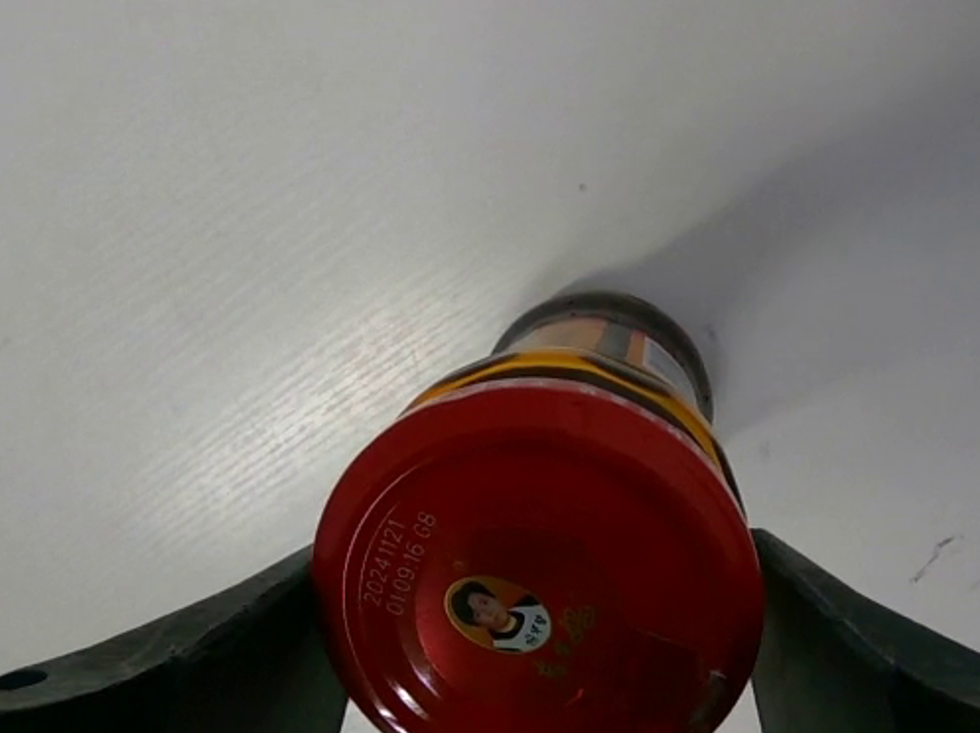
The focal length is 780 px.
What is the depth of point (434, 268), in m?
0.229
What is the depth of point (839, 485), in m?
0.238
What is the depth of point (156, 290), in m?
0.239
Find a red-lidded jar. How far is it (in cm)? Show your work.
Pixel: (537, 564)
Edges: (324, 614), (738, 500)
Size in the image = √((738 − 324)² + (614 − 500)²) = 429 px
Actual size ≈ 6.4 cm
Distance from the camera = focal length × actual size ÷ size in the image = 780 × 6.4 ÷ 429 = 11.6 cm
